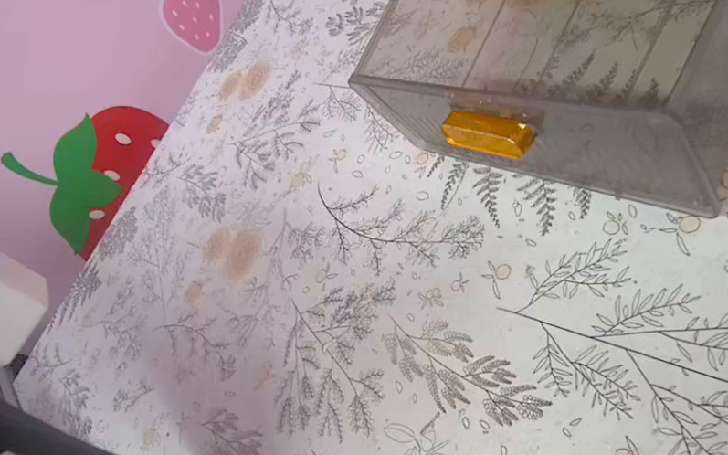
Question: distance camera the spot at [673, 131]
(A) 213 mm (B) 335 mm (C) 526 mm
Answer: (A) 213 mm

Question: distance camera the spot at [137, 260]
(A) 270 mm (B) 1246 mm (C) 580 mm (D) 2679 mm
Answer: (C) 580 mm

Question: distance camera the spot at [346, 183]
(A) 150 mm (B) 723 mm (C) 428 mm (D) 254 mm
Answer: (C) 428 mm

Question: distance camera the spot at [264, 56]
(A) 597 mm (B) 844 mm
Answer: (A) 597 mm

Question: distance camera the spot at [79, 165]
(A) 169 mm (B) 696 mm (C) 343 mm
Answer: (B) 696 mm

Question: distance camera the spot at [596, 193]
(A) 292 mm (B) 426 mm (C) 622 mm (D) 908 mm
Answer: (A) 292 mm

Question: Give me the depth of the spot at [720, 189].
(A) 460 mm (B) 251 mm
Answer: (B) 251 mm

